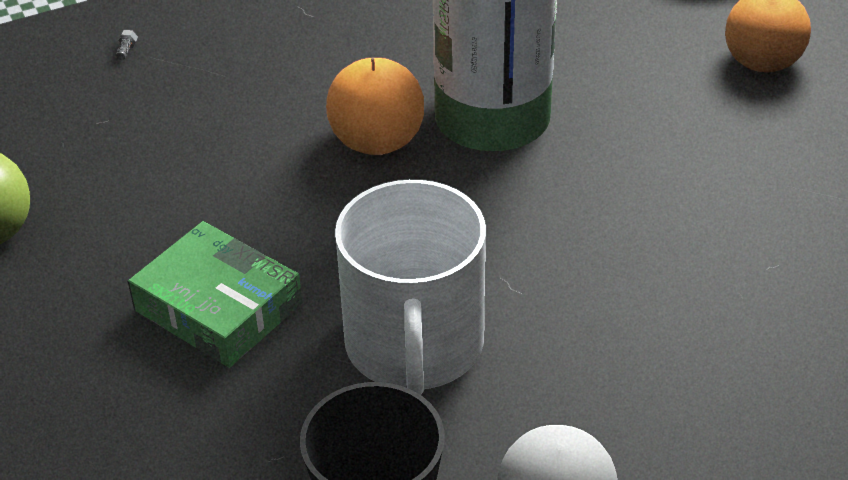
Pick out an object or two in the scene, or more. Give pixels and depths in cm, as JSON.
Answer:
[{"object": "bolt", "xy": [126, 43], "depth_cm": 114.7}]

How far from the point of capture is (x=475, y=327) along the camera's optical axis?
88.4cm

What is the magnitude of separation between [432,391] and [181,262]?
0.615 ft

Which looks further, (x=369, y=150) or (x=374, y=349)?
(x=369, y=150)

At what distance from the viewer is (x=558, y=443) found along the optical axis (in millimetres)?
775

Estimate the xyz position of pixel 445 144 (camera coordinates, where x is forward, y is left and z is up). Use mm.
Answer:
(1063, -16, 71)

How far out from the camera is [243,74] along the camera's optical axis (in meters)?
1.130

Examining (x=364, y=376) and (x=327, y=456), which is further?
(x=364, y=376)

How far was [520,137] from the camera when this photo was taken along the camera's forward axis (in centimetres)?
105.3

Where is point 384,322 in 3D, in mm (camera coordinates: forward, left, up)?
(853, 24, -49)

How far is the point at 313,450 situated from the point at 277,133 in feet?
1.190

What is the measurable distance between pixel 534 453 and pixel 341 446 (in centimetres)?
10.9

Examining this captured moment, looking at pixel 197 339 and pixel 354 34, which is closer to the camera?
pixel 197 339

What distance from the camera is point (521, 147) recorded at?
1059mm

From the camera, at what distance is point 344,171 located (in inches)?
41.06

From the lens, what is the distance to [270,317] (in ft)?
3.021

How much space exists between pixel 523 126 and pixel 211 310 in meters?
0.282

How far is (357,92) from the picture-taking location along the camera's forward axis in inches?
39.85
